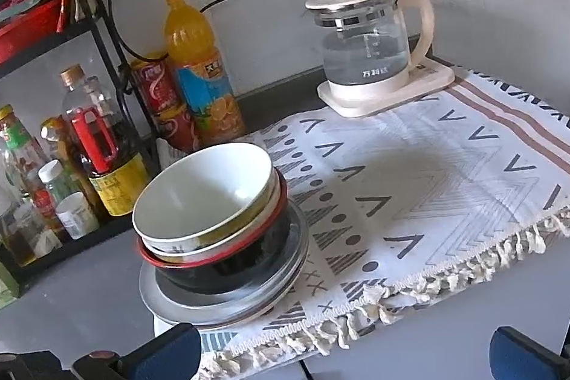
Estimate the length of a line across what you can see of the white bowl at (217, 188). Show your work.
Physical span ≈ 14.7 cm
Opposite edges: (137, 232), (271, 162)
Apparent span = √((271 - 137)² + (232 - 162)²) = 151 px
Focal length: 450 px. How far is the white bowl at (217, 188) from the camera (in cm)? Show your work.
Distance from the camera = focal length · physical span / apparent span = 450 · 14.7 / 151 = 43.8 cm
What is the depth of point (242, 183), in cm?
47.3
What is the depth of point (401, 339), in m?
0.556
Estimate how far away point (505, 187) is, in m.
0.514
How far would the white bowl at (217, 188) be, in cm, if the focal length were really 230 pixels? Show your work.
Distance from the camera = focal length · physical span / apparent span = 230 · 14.7 / 151 = 22.4 cm
